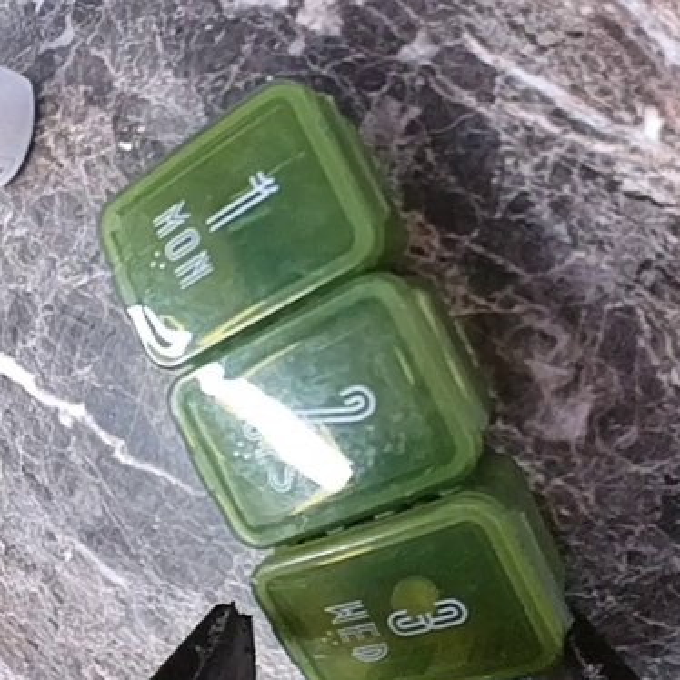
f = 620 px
Q1. Am I closer to the green pill box @ (268,210) or to the green pill organiser @ (430,600)? Reply in plain English.
A1. Between the green pill organiser @ (430,600) and the green pill box @ (268,210), the end-of-arm tool is nearest to the green pill organiser.

